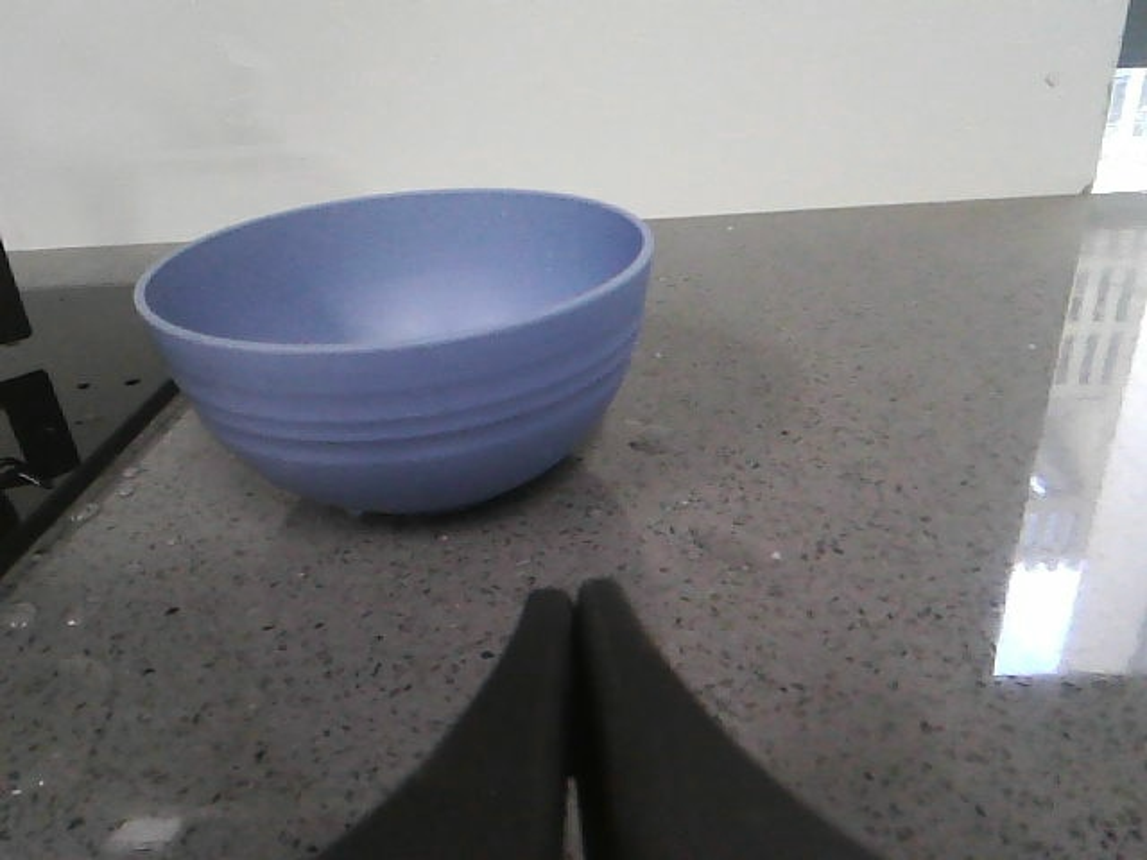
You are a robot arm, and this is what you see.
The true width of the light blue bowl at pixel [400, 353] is 11.8 cm.
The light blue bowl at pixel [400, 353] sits 19.7 cm from the camera.
